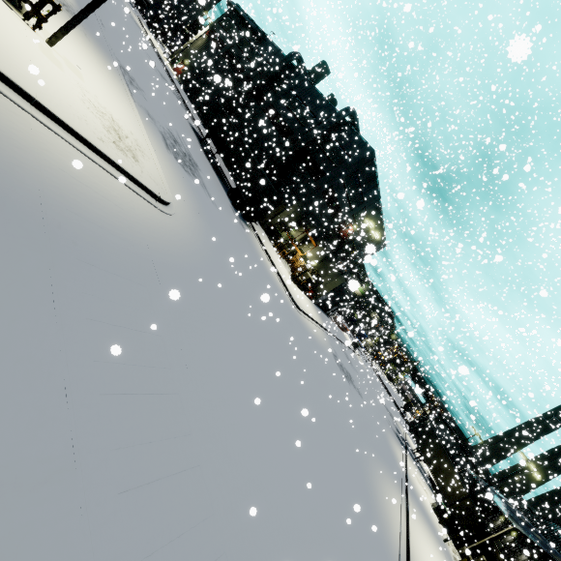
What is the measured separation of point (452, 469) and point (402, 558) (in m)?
29.6

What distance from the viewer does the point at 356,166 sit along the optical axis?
34221mm

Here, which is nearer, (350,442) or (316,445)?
(316,445)

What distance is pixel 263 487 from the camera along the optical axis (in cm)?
722

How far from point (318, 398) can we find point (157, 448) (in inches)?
479

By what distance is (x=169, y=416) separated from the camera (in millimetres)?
5891

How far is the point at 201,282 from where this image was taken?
11071 mm

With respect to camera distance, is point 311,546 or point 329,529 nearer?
point 311,546

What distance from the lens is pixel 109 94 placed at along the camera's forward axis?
13.4 meters

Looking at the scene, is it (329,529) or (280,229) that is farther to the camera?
(280,229)

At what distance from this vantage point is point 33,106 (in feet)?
25.8

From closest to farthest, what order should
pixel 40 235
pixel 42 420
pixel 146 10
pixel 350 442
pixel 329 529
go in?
pixel 42 420, pixel 40 235, pixel 329 529, pixel 350 442, pixel 146 10

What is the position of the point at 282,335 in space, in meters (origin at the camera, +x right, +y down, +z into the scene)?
(0.16, 3.02, 17.08)

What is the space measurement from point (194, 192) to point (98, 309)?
43.8 feet

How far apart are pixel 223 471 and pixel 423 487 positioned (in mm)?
33750

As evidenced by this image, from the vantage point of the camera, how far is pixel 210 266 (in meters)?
12.9

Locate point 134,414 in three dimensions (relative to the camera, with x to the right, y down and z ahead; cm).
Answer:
(-241, 223, 520)

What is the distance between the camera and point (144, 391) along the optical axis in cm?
570

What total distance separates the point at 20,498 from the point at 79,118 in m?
9.82

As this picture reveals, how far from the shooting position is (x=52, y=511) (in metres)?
3.48

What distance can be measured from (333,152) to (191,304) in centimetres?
3168

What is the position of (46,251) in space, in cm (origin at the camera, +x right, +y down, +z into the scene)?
(-411, -50, 558)

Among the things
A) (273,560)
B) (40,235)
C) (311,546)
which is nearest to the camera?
(40,235)
